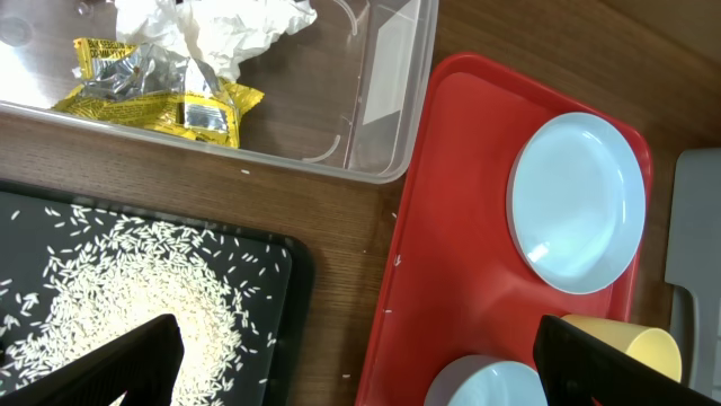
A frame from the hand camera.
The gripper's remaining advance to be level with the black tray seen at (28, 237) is 13cm.
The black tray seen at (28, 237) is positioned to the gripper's left.
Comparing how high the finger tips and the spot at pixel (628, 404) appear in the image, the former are higher.
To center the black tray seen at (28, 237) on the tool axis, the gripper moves 22cm left and 5cm down.
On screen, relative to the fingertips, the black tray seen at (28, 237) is higher.
